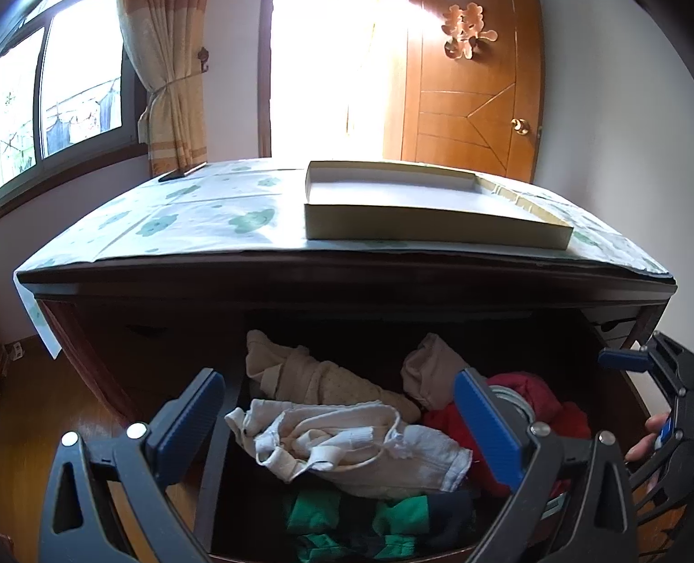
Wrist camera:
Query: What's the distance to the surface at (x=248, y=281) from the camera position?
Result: 17.9cm.
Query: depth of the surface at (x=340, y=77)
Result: 193.1cm.
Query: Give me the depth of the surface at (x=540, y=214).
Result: 27.0cm.
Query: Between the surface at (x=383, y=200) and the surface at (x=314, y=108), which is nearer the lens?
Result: The surface at (x=383, y=200).
